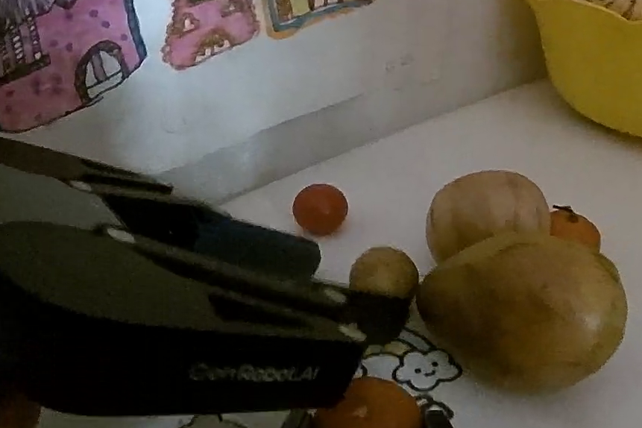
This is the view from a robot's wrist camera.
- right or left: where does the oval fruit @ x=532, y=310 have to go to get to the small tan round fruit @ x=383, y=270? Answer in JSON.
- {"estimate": "left"}
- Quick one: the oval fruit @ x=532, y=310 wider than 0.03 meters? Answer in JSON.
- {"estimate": true}
